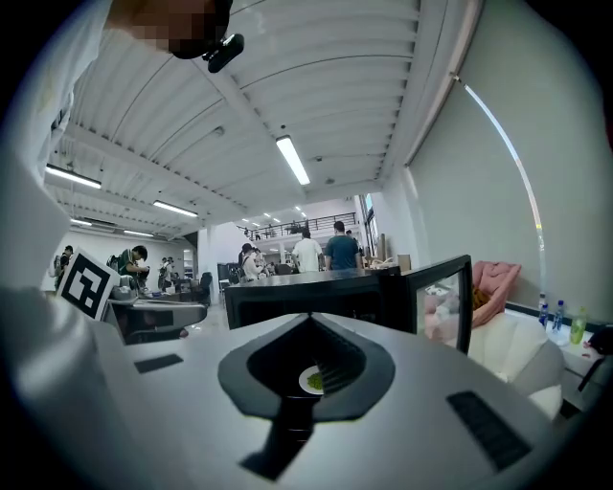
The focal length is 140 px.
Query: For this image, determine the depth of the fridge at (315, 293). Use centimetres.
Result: Approx. 27.7 cm
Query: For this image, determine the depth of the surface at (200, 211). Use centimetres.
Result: Approx. 340.2 cm
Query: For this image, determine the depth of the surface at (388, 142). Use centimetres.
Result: Approx. 200.8 cm
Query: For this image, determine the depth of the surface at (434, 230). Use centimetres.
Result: Approx. 175.0 cm
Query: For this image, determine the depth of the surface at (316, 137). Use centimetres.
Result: Approx. 187.7 cm
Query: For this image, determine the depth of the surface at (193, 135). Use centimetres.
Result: Approx. 135.6 cm
